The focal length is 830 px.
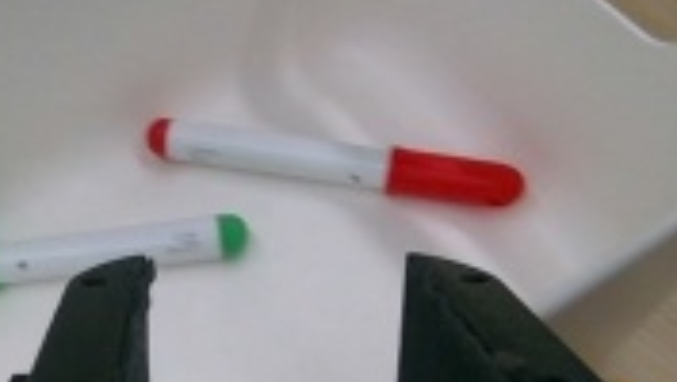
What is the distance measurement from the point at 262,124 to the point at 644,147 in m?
0.13

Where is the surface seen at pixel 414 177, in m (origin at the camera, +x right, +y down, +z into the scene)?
(0.025, -0.004, 0.295)

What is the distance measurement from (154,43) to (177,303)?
91mm

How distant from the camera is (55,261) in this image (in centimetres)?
27.3

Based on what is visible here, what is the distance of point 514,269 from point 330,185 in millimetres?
69

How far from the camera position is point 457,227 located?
29.9cm

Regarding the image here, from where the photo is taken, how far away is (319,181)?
302mm

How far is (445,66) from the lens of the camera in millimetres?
306

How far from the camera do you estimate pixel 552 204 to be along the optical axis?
0.954 ft

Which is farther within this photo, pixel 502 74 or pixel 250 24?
pixel 250 24

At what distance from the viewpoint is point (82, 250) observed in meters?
0.28

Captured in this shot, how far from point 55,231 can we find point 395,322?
0.403 ft

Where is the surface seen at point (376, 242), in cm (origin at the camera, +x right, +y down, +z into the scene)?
(1.2, 1.8, 29.3)

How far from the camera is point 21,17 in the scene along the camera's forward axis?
0.25m

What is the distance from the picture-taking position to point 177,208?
0.969 feet

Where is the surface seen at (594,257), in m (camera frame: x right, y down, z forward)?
(0.081, 0.022, 0.284)

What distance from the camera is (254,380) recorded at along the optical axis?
266 millimetres

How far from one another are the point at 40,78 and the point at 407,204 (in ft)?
0.44

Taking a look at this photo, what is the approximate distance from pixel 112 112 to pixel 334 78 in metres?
0.09
